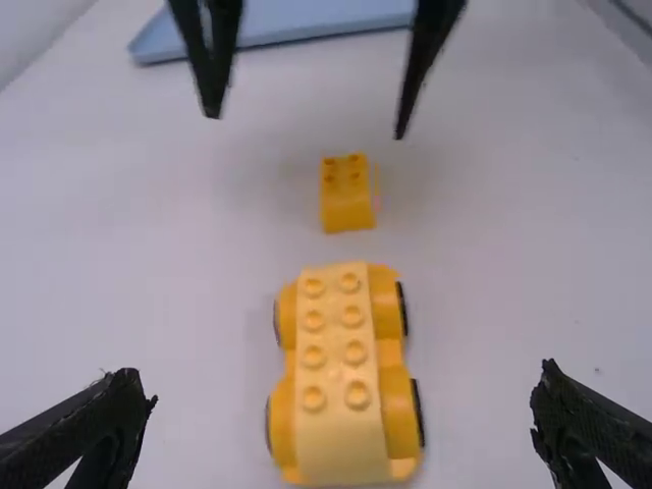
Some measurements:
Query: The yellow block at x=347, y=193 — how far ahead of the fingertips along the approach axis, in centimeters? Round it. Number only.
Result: 16
